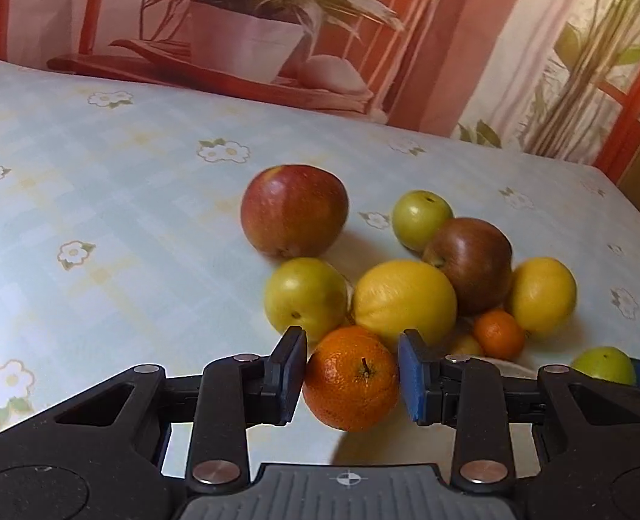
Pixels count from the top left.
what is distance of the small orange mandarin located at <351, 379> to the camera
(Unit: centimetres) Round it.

14 cm

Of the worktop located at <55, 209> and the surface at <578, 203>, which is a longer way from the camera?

the surface at <578, 203>

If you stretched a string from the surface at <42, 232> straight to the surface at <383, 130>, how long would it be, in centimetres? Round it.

37 cm

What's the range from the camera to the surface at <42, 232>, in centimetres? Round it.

26 cm

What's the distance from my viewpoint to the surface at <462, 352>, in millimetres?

256 mm

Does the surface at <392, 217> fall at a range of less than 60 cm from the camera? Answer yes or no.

yes

